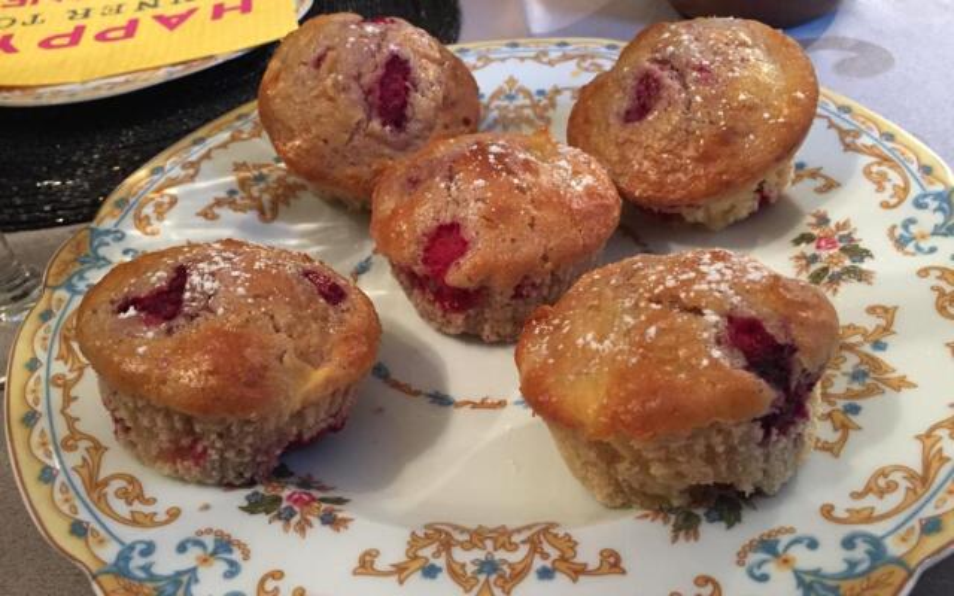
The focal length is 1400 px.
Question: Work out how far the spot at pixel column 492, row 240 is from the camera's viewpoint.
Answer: Around 36.9 centimetres

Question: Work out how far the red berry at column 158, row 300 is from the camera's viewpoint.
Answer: Around 34.2 centimetres

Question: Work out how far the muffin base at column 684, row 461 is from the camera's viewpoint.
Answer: Around 30.8 centimetres

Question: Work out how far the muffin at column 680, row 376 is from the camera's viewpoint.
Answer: Around 30.6 centimetres

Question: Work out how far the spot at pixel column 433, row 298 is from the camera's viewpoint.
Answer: Around 38.3 centimetres

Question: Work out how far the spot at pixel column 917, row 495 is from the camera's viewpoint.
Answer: Around 30.3 centimetres

